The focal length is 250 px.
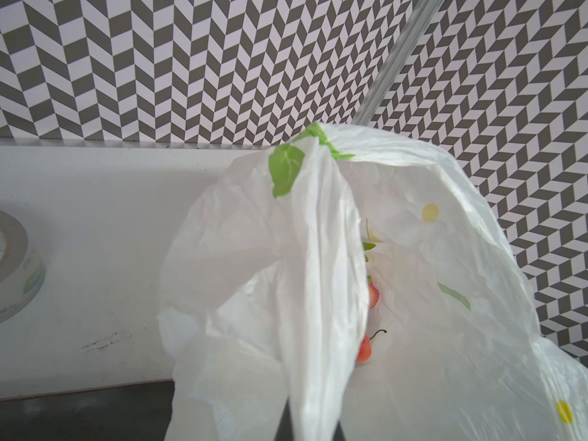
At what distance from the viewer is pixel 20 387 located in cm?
20.6

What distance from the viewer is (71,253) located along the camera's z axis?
0.946 feet

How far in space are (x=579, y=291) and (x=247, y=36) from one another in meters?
0.70

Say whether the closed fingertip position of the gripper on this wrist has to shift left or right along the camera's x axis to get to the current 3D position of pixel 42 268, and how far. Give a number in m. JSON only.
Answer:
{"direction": "left", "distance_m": 0.255}

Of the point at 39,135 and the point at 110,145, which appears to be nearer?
the point at 39,135

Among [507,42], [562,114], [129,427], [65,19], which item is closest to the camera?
[129,427]

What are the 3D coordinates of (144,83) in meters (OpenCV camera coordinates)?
(-0.223, -0.190, 0.391)

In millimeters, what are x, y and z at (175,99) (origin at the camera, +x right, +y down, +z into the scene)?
(-195, -185, 426)

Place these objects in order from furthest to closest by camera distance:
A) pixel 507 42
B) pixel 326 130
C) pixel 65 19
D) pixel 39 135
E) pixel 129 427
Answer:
pixel 507 42 > pixel 39 135 > pixel 65 19 > pixel 129 427 > pixel 326 130

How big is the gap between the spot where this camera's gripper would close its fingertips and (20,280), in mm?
283

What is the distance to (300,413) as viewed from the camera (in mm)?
63

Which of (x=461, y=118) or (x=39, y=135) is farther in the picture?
(x=461, y=118)

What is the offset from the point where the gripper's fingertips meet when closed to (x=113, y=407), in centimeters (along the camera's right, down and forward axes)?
(-16.3, 9.8, 12.1)

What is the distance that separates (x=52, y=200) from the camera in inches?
12.54

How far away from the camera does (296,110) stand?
0.56 meters

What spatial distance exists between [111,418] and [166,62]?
42.0 centimetres

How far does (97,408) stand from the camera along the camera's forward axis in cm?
20.8

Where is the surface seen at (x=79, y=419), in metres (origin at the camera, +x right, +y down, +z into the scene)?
(-0.182, 0.157, 0.200)

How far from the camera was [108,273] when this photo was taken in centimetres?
28.8

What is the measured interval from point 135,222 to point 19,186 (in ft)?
0.42

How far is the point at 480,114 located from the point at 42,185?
2.409 feet

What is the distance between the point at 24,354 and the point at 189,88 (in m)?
0.38

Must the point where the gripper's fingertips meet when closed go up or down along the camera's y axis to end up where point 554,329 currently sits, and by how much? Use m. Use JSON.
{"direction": "down", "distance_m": 0.141}

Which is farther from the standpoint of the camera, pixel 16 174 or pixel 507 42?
pixel 507 42

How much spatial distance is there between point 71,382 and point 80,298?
7.8cm

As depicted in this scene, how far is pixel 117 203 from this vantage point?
1.150 ft

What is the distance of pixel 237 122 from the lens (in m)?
0.51
